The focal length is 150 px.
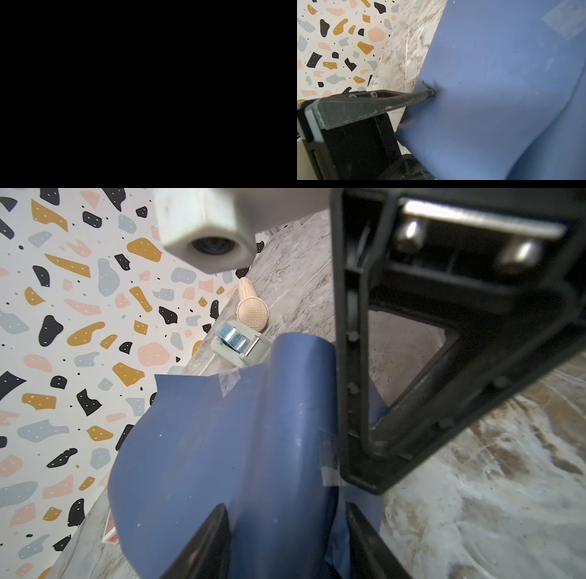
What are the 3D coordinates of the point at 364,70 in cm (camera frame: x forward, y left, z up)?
(62.7, 31.0, 7.1)

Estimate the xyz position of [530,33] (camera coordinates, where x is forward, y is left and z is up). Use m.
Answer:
(0.071, -0.042, 0.025)

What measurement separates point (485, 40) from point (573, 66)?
0.05 metres

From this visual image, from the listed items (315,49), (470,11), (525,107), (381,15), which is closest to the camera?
(525,107)

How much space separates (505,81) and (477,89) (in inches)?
0.65

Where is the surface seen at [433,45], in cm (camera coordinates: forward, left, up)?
(14.6, 0.7, 4.0)

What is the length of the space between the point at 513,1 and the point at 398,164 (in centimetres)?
15.3

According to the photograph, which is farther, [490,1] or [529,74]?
[490,1]

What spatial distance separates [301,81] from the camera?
541 millimetres

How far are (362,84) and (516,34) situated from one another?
26.26 inches

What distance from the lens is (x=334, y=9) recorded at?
53.7cm

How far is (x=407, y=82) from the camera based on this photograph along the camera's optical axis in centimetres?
33.8

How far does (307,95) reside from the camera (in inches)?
22.00

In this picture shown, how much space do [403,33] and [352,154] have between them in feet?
1.33

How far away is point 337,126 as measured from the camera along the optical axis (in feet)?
0.35

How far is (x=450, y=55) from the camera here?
4.72 inches

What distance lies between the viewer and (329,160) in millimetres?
107

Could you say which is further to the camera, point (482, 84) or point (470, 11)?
point (470, 11)

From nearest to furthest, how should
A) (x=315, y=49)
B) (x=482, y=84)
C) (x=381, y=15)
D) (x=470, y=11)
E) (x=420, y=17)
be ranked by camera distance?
1. (x=482, y=84)
2. (x=470, y=11)
3. (x=420, y=17)
4. (x=315, y=49)
5. (x=381, y=15)

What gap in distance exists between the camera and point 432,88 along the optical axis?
12.3 centimetres

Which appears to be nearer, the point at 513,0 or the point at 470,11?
the point at 513,0

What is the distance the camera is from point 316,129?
0.11 m

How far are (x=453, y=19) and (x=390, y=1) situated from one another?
0.58 m
